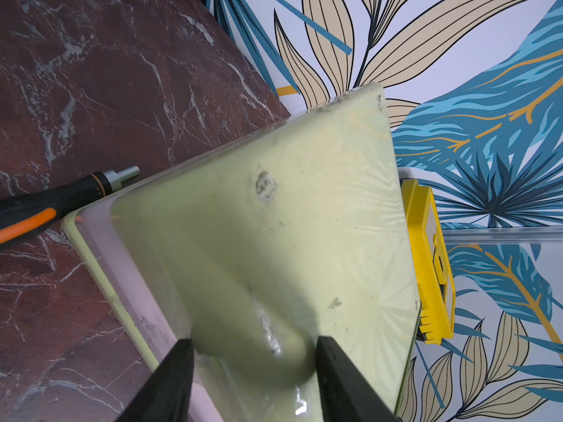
Forward distance along the gripper's axis, fingertips to the orange-and-black screwdriver? (Unit: centimetres) Tell me briefly.
Roughly 9.7 centimetres.

Left or right: which way must the jaws travel to line up with the orange-and-black screwdriver? Tell me briefly.
For the orange-and-black screwdriver, it's left.

